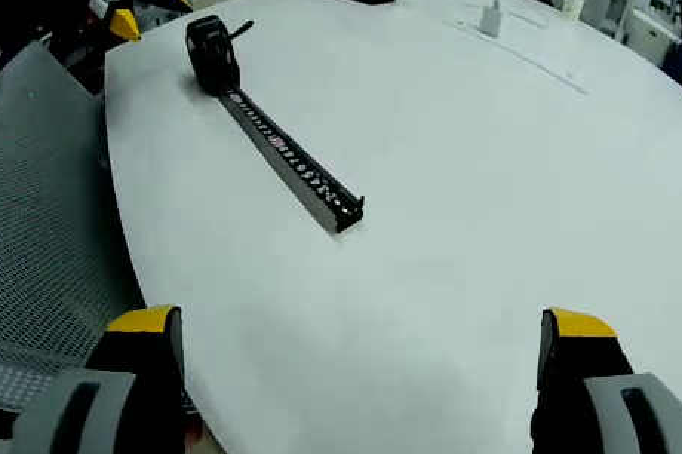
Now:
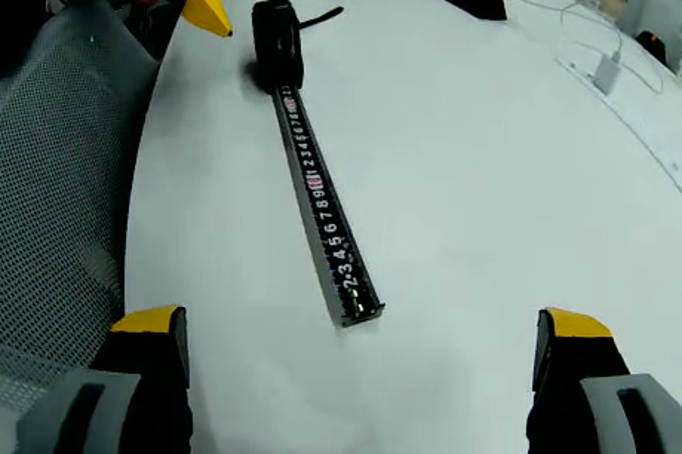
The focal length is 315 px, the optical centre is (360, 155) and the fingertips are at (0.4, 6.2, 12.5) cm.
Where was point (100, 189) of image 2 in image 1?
[82, 203]
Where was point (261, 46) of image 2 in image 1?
[196, 60]
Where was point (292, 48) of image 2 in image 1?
[227, 54]
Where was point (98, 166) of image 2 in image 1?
[75, 184]
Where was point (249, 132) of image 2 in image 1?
[207, 128]
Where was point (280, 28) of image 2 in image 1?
[215, 39]
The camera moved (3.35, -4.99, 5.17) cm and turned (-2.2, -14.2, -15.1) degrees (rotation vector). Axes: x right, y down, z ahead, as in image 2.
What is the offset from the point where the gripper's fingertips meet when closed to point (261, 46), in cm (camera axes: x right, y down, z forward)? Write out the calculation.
In image 1: (196, 60)
Lens distortion: too large to triangulate
Depth by eye ~ 29.7 cm
Right of the camera ~ -10.1 cm
Down from the camera ~ -11.1 cm
From the fingertips = (right, down, depth) - fingertips = (-10.1, -11.1, 29.7) - (0.4, 6.2, 12.5) = (-10.5, -17.3, 17.2) cm
If I closed now, would that point be between the fingertips? no
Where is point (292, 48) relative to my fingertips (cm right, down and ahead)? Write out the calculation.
In image 1: (227, 54)
Lens distortion: too large to triangulate
Depth by eye ~ 29.1 cm
Right of the camera ~ -6.6 cm
Down from the camera ~ -10.5 cm
From the fingertips = (right, down, depth) - fingertips = (-6.6, -10.5, 29.1) - (0.4, 6.2, 12.5) = (-7.0, -16.7, 16.6) cm
If I closed now, would that point be between the fingertips? no
